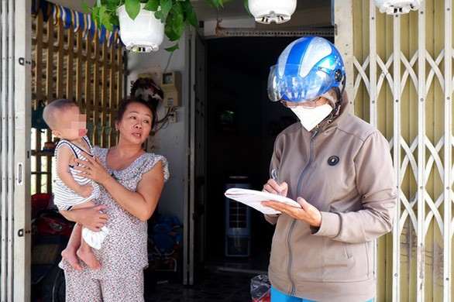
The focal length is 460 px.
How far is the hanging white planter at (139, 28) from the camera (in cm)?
202.5
